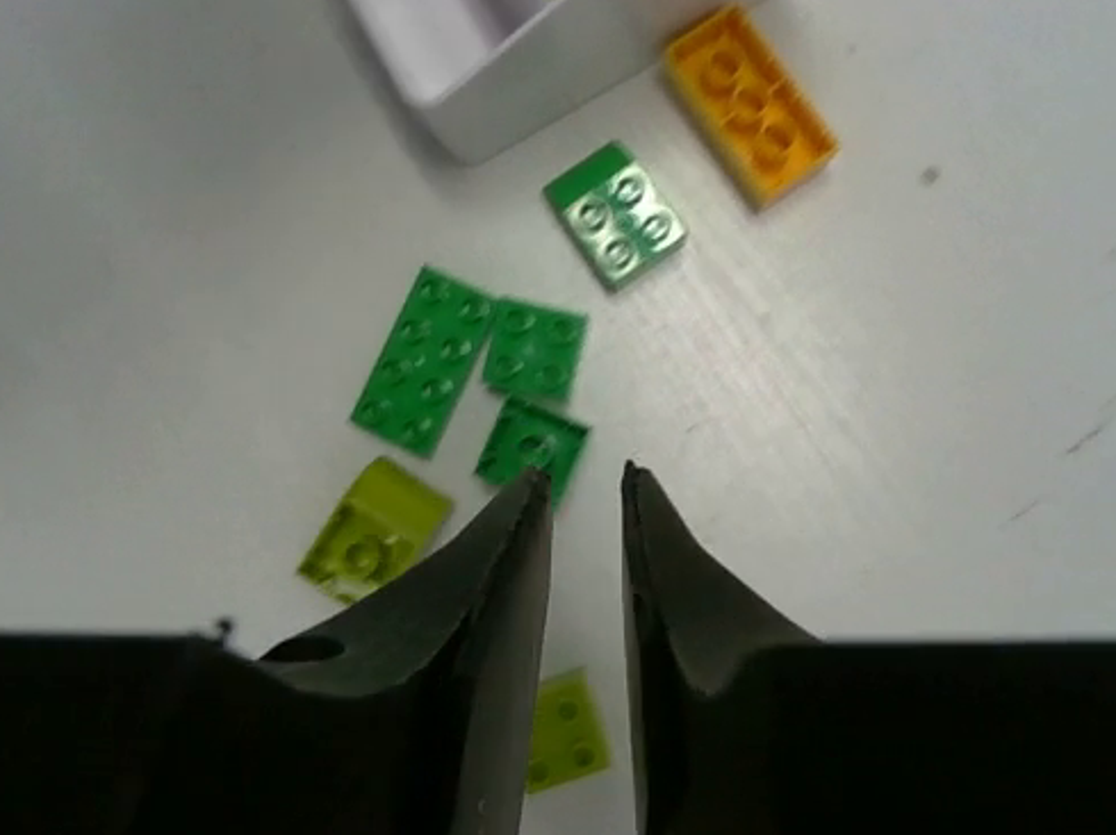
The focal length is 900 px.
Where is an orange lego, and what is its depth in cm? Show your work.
Pixel: (748, 105)
Endpoints: (690, 28), (801, 183)
Size in pixels = sqrt((801 - 690)^2 + (183 - 28)^2) = 191 px
Physical size ≈ 6.7 cm
Distance from the camera = focal length * physical size / size in pixels = 900 * 6.7 / 191 = 31.6 cm
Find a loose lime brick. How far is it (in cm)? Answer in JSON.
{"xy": [374, 524], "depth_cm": 31.0}
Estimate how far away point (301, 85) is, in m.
0.336
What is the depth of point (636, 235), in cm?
31.4
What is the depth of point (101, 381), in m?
0.330
